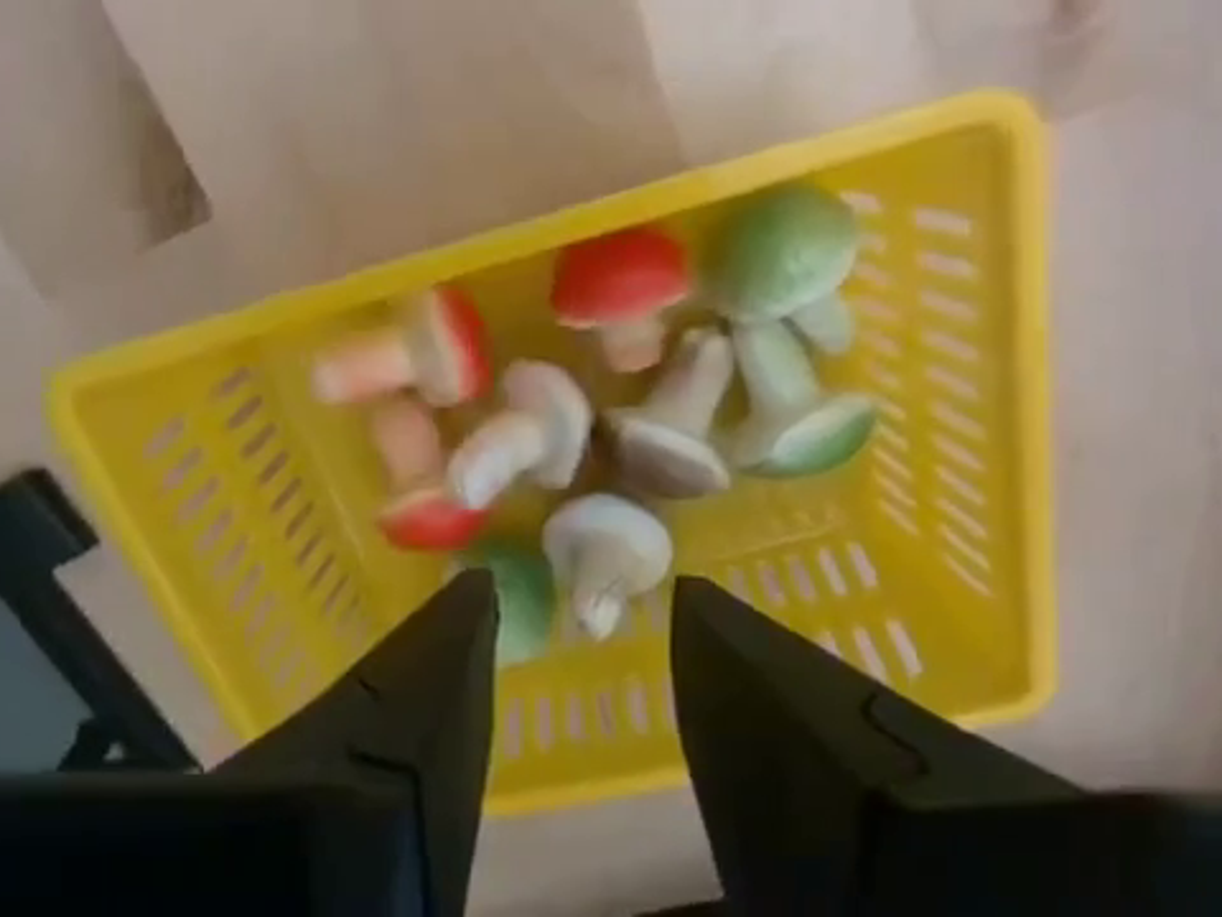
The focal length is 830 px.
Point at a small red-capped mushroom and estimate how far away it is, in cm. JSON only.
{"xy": [426, 523], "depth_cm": 17.3}
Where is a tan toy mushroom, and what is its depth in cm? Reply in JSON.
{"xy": [421, 355], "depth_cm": 16.0}
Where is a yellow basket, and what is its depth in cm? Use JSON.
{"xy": [892, 556], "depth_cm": 18.3}
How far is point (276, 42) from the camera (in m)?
0.159
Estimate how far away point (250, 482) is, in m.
0.176
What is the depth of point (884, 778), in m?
0.059
